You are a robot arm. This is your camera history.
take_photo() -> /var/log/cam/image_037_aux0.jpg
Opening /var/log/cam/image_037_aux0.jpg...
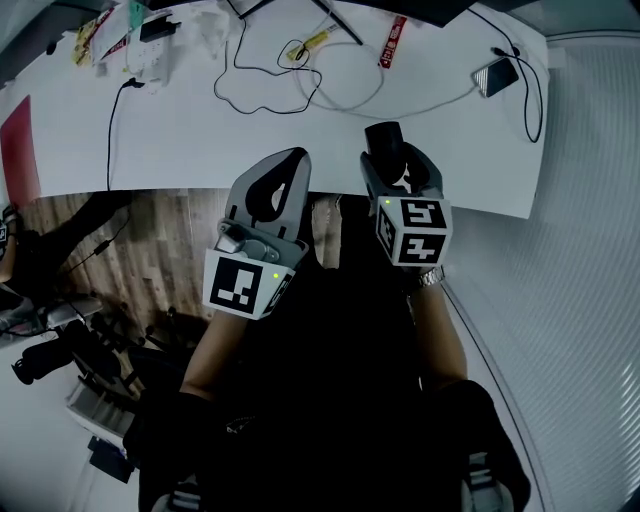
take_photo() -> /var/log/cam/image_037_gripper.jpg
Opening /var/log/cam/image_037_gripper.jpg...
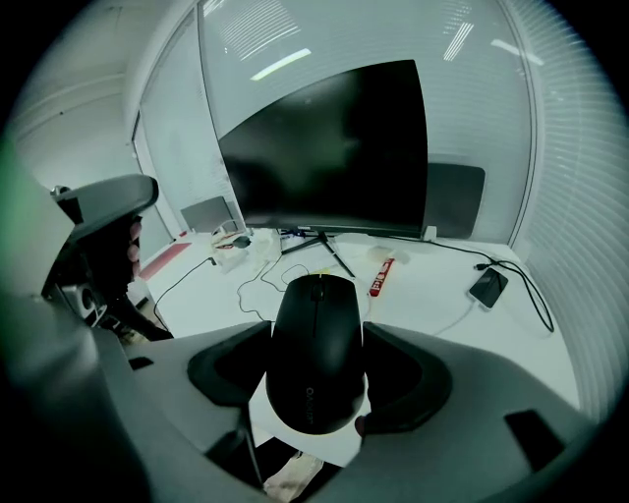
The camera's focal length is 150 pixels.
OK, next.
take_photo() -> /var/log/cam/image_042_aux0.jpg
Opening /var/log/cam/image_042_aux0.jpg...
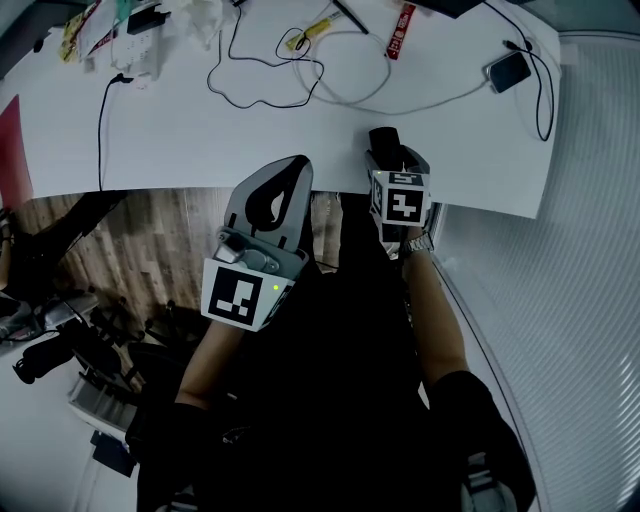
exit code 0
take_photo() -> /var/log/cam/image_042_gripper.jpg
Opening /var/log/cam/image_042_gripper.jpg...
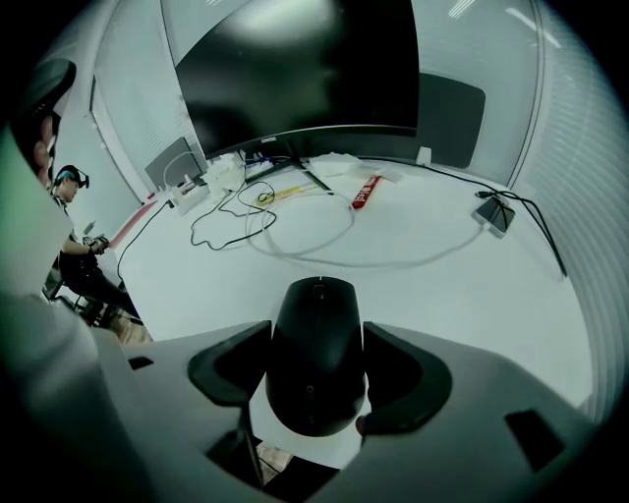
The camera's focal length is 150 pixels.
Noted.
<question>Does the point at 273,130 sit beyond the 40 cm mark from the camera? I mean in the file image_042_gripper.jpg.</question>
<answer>No</answer>
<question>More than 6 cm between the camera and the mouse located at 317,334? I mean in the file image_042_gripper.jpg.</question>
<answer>Yes</answer>
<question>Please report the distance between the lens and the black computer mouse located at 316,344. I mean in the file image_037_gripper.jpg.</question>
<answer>That's 9.1 cm.</answer>
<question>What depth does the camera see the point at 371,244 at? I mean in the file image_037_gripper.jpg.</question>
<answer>Roughly 45.6 cm.</answer>
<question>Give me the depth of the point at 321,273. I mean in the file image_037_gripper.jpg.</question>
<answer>41.1 cm or so.</answer>
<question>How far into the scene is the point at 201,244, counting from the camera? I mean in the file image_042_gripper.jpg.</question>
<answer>Looks like 25.2 cm.</answer>
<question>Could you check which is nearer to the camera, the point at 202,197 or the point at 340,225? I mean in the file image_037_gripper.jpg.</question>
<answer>The point at 340,225 sits closer.</answer>
